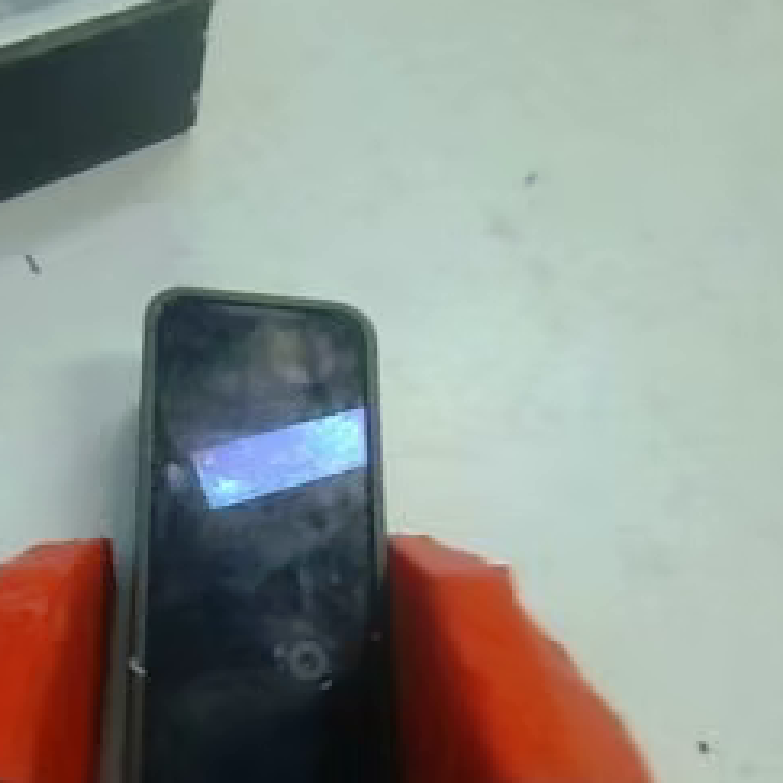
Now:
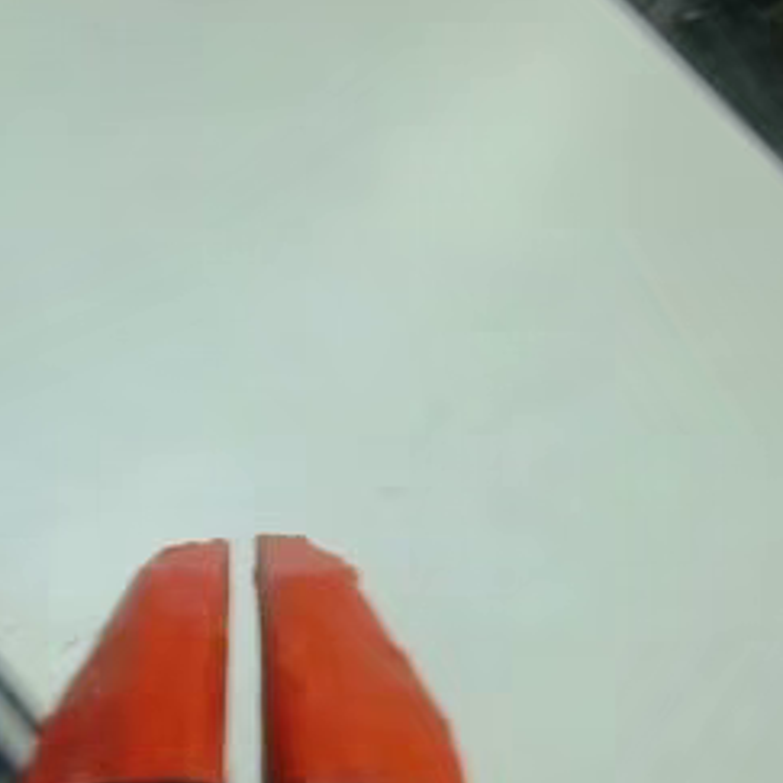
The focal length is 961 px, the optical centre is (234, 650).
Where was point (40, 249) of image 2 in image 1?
out of view
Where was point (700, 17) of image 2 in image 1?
out of view
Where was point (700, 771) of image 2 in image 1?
out of view
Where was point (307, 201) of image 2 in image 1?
out of view
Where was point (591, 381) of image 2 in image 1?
out of view
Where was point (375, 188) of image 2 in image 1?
out of view
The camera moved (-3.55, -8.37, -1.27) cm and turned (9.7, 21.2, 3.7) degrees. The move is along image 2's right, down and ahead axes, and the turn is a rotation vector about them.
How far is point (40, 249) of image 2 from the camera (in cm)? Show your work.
In image 1: out of view, so can't triangulate
Depth ≈ 21.3 cm
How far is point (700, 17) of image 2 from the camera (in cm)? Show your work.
In image 1: out of view, so can't triangulate
Depth ≈ 311.7 cm
